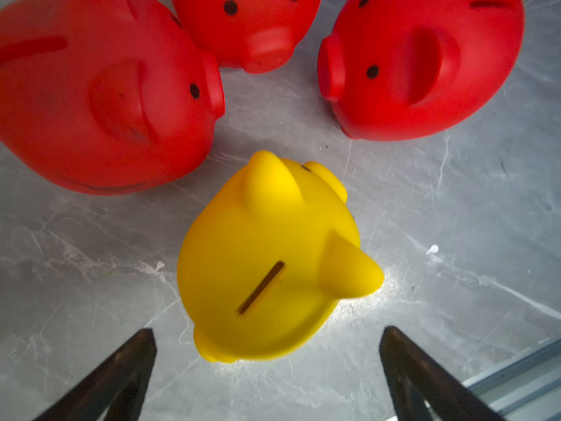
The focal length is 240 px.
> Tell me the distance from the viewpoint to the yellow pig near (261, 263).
107 mm
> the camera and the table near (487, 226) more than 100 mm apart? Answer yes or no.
yes
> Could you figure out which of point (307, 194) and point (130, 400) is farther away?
point (307, 194)
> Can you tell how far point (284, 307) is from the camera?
114 mm
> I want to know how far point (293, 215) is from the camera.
105 mm
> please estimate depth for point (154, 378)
193 mm
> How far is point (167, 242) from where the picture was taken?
195 mm
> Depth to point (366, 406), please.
221 mm
